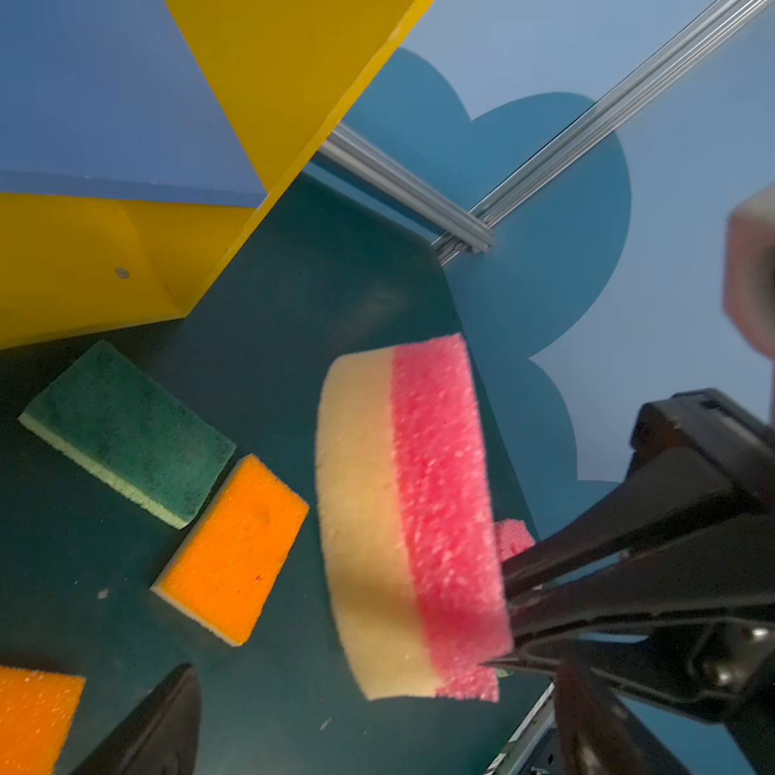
In order to align with the green sponge @ (104, 413), should the arm translate left or right?
[A] left
[B] right
Answer: [A]
Is the orange sponge @ (216, 579) to your left, gripper-wise?
[A] Yes
[B] No
Answer: [A]
Teleop check — nudging the hand 9 cm forward, would it still be short of the green sponge @ (104, 413)?
[A] No
[B] Yes
Answer: [B]
how much further forward from the gripper tips to the orange sponge @ (216, 579)
[A] 27.2 cm
[B] 16.2 cm
[C] 45.6 cm
Answer: [B]
